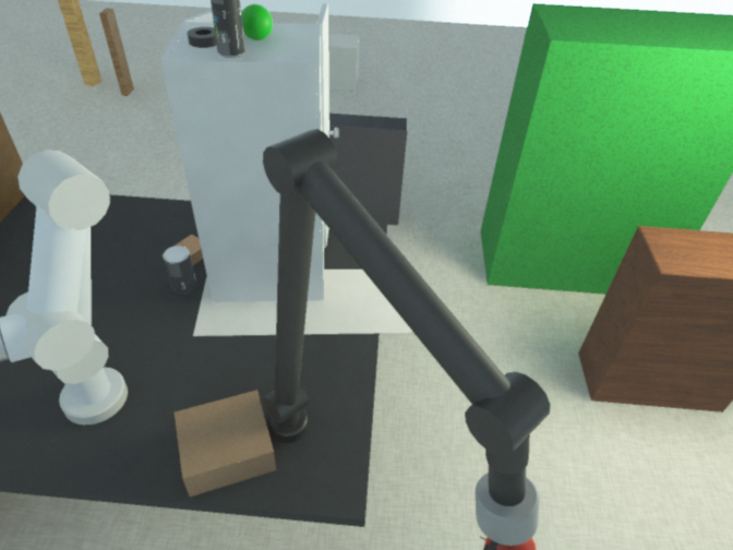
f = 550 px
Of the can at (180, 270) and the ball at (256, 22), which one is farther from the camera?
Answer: That would be the can.
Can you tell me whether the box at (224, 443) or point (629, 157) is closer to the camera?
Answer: It looks like the box at (224, 443) is nearer.
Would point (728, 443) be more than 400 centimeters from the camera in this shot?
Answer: No
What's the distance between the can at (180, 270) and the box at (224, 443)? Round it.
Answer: Looks like 53 centimeters.
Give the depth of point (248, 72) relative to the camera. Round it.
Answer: The depth is 105 centimeters.
